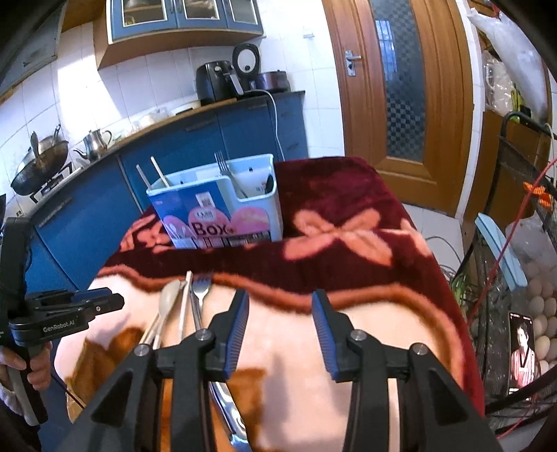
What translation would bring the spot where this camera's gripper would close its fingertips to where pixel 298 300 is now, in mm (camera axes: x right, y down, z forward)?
(19, 25, 89)

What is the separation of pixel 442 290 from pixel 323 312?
183mm

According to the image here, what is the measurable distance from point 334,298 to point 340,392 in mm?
98

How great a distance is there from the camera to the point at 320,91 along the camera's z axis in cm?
116.1

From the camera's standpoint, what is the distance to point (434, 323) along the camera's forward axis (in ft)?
0.518

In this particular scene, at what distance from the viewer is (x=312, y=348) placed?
6.80 inches

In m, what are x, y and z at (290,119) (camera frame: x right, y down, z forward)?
(0.072, -0.797, 1.227)

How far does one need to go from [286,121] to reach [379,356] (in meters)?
1.400

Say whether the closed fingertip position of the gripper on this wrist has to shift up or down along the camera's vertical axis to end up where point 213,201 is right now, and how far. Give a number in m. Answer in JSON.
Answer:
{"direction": "up", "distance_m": 0.087}

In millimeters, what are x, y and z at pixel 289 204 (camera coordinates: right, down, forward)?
(18, -64, 371)

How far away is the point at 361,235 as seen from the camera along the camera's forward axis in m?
0.271

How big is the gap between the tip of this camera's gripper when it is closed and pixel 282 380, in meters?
0.085

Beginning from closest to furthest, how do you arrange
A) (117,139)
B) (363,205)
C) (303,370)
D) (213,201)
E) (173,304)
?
(303,370) < (173,304) < (213,201) < (363,205) < (117,139)

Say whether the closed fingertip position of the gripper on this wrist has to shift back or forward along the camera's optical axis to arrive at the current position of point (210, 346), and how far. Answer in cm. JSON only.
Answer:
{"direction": "back", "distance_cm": 5.7}

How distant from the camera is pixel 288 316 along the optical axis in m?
0.204

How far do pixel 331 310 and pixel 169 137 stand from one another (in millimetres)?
830

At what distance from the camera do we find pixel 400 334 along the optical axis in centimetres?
16.1

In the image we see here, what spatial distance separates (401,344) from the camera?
154mm

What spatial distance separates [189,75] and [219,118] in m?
0.676

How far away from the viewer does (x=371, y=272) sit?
22.5 centimetres

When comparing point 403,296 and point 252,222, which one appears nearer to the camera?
point 403,296

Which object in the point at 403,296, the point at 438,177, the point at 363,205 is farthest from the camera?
the point at 438,177

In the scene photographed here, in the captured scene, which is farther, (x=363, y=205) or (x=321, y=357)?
(x=363, y=205)

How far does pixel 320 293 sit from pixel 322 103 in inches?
58.93

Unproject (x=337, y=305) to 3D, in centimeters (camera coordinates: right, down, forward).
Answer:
(5.8, 6.5, 20.3)

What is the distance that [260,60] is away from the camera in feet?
3.849

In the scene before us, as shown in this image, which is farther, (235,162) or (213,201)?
(235,162)
